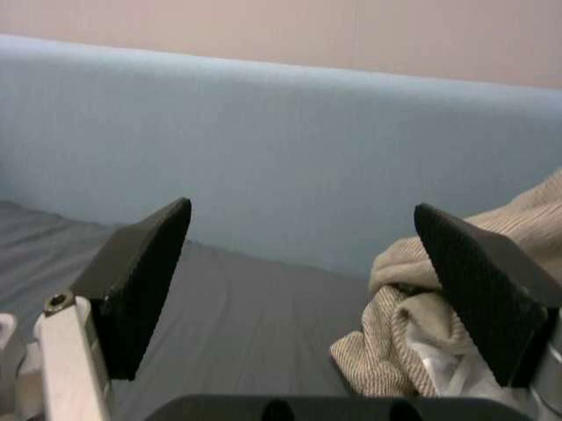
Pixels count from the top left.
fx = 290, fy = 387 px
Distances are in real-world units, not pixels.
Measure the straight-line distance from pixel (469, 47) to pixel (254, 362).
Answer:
I'd say 77 centimetres.
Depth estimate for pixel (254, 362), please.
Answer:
Estimated at 40 centimetres.
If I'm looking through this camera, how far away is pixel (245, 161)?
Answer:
74 centimetres from the camera.
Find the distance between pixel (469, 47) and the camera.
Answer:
Somewhere near 71 centimetres.
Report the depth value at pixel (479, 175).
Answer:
Roughly 65 centimetres from the viewpoint.
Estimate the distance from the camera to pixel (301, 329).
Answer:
Close to 46 centimetres.
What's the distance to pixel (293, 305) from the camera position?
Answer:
Its depth is about 52 centimetres.
